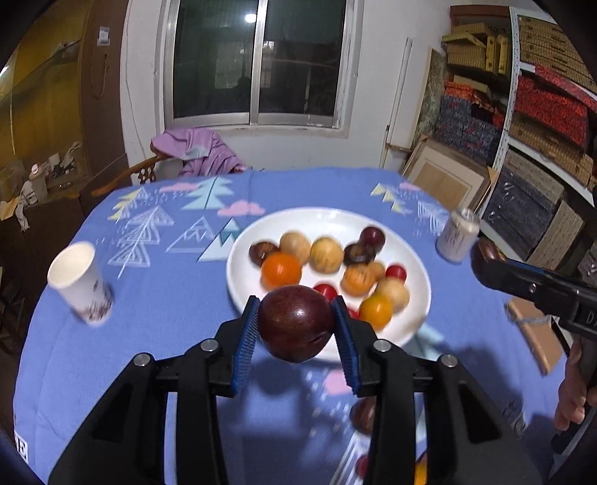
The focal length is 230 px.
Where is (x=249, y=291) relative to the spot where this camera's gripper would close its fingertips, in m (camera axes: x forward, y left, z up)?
(0.125, 0.052, -0.018)

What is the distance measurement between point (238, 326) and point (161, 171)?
138.4 cm

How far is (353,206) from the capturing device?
1.517 ft

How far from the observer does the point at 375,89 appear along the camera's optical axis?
113.1 cm

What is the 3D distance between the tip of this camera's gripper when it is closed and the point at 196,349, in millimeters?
68

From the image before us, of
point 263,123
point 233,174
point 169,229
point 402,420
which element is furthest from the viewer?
point 263,123

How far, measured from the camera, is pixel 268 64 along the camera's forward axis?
104.2 cm

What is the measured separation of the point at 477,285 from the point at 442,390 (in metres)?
0.376

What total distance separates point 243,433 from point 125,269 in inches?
10.85

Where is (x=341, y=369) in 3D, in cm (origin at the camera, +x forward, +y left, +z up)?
(20.2, -4.7, -12.4)

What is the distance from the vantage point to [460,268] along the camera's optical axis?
1.113 feet

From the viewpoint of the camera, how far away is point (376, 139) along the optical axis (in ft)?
4.459

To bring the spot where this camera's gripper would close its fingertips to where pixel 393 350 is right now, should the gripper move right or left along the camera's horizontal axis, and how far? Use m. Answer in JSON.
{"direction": "right", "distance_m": 0.036}

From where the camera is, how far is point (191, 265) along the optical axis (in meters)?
0.296

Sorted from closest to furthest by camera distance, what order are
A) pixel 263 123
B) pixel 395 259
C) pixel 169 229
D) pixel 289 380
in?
pixel 289 380 → pixel 395 259 → pixel 169 229 → pixel 263 123

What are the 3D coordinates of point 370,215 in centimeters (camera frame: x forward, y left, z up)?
(44.2, -15.2, 6.1)

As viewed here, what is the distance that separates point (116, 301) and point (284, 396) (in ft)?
0.782

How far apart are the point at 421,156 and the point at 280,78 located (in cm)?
103.6

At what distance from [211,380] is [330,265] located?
0.231 m

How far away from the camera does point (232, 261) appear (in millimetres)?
260

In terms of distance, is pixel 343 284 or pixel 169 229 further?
pixel 169 229

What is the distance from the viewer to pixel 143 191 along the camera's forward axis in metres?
0.450

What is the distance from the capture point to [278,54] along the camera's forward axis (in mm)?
1006

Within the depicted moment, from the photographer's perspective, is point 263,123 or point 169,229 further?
point 263,123

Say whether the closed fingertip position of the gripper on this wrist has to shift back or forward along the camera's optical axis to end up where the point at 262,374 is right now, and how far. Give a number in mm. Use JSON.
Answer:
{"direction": "forward", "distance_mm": 62}

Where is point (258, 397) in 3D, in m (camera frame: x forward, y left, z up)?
(0.174, 0.033, -0.137)

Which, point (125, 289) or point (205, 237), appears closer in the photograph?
point (125, 289)
